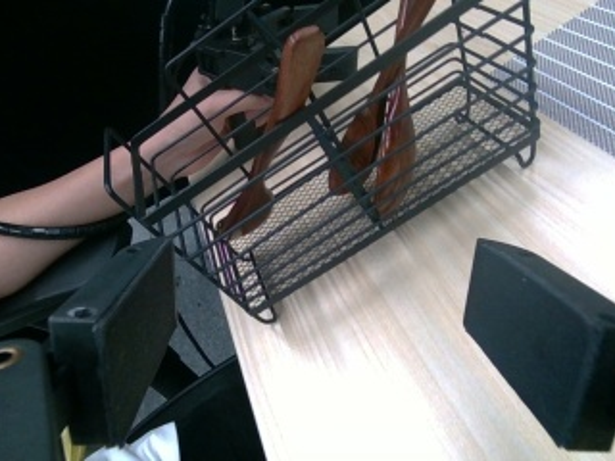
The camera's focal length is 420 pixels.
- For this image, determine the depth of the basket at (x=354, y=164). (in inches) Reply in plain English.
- Looking through the camera, the basket at (x=354, y=164) is about 10.1 in away.
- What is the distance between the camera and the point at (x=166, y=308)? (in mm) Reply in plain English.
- The depth of the point at (x=166, y=308) is 90 mm.
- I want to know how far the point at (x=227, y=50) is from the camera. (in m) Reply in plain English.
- Looking through the camera, the point at (x=227, y=50) is about 0.307 m away.
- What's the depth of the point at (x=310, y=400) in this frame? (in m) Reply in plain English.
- The estimated depth of the point at (x=310, y=400) from the camera is 0.245 m.
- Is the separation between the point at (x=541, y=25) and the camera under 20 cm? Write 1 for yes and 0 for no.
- 0
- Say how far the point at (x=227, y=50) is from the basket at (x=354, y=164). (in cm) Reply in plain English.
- The direct distance between the point at (x=227, y=50) and the basket at (x=354, y=164) works out to 13.8 cm.
